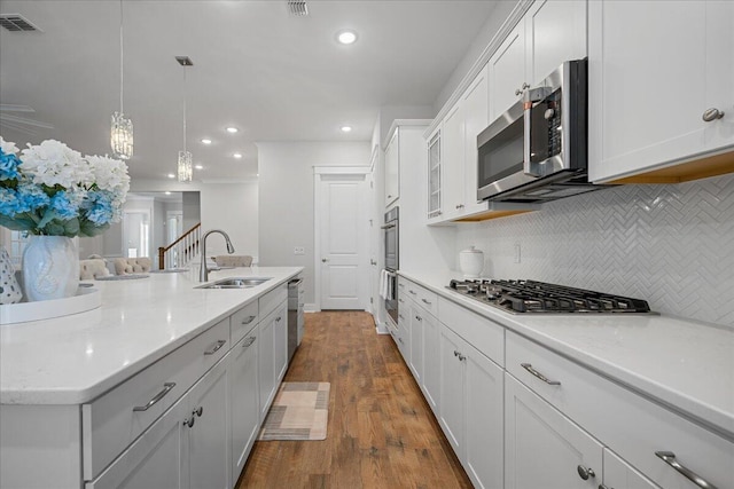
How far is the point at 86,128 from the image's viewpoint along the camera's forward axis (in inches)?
206

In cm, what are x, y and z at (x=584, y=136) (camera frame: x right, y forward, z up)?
(75, 120, 37)

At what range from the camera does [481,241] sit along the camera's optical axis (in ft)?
9.57

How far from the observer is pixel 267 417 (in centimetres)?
225

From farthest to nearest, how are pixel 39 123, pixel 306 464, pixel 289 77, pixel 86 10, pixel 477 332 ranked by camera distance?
pixel 39 123 → pixel 289 77 → pixel 86 10 → pixel 306 464 → pixel 477 332

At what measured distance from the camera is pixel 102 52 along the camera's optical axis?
3191 mm

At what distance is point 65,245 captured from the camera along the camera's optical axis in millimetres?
1190

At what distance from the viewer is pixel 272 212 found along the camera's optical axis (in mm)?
5773

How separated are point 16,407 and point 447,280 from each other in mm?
2365

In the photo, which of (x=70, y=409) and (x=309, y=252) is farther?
(x=309, y=252)

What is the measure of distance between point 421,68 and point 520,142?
2.40 m

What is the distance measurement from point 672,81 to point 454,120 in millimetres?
1844

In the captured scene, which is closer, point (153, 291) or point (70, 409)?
point (70, 409)

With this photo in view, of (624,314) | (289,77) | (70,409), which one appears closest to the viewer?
(70,409)

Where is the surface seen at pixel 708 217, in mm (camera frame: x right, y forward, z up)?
(1066, 1076, 86)

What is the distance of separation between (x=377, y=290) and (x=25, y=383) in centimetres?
429

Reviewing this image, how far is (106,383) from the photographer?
64cm

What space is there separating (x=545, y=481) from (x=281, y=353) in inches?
80.5

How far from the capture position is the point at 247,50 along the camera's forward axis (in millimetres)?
3178

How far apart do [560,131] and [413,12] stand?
2.02 meters

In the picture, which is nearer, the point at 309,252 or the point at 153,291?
the point at 153,291

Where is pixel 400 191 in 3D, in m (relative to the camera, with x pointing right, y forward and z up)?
(0.36, 3.64, 0.56)

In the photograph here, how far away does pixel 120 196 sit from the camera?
48.5 inches
